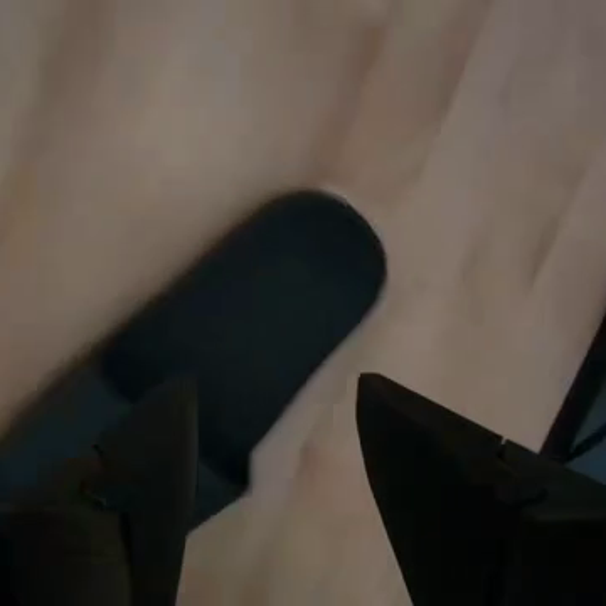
Depth-wise, along the approach, the black slide @ (253, 317) lies in front of the fingers by 13.7 centimetres.
